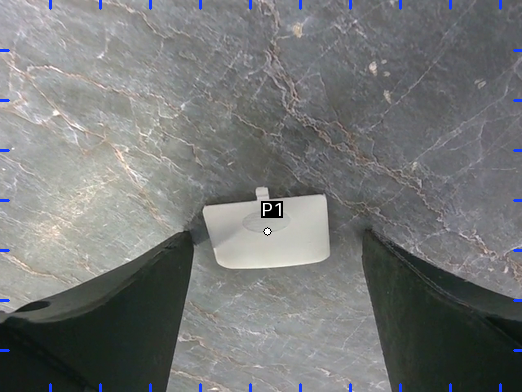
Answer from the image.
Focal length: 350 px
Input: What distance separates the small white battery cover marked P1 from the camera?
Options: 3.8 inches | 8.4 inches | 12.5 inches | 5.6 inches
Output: 5.6 inches
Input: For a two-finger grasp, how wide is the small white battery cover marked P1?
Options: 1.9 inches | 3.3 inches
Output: 1.9 inches
